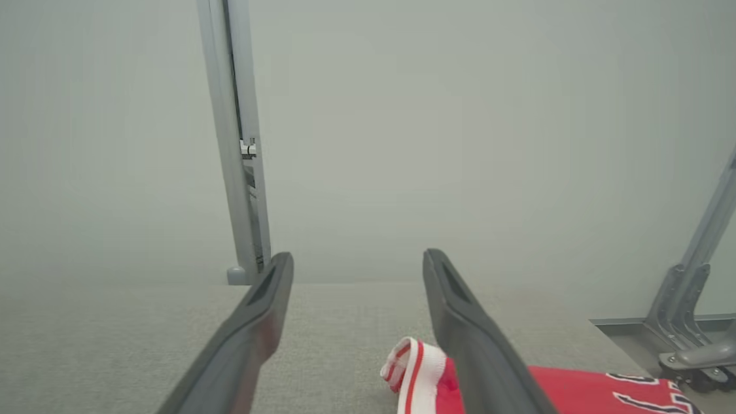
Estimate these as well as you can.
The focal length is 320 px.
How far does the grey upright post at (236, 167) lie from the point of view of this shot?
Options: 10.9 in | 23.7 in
23.7 in
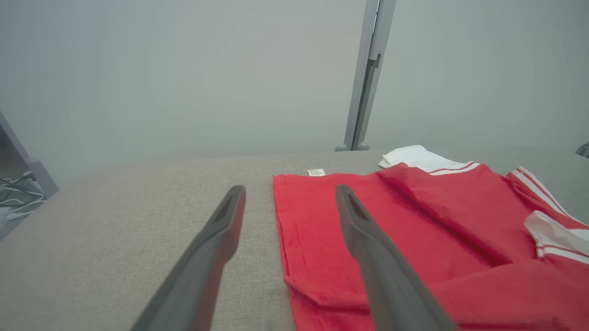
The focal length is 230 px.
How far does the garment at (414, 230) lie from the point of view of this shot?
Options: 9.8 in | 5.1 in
9.8 in
